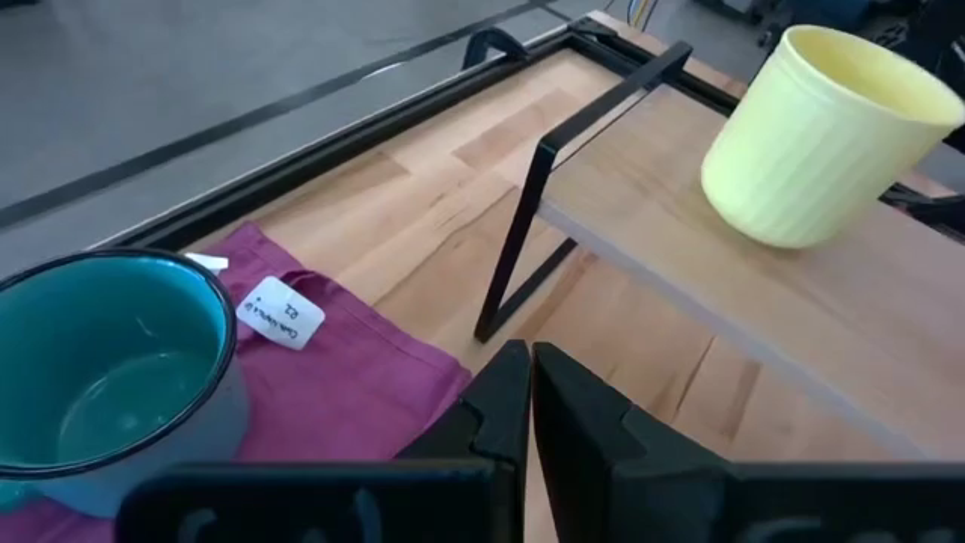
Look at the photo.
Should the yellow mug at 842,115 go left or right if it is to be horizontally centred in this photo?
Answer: left
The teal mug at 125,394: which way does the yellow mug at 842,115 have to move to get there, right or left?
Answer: left
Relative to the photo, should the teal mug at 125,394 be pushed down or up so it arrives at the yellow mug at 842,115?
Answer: up
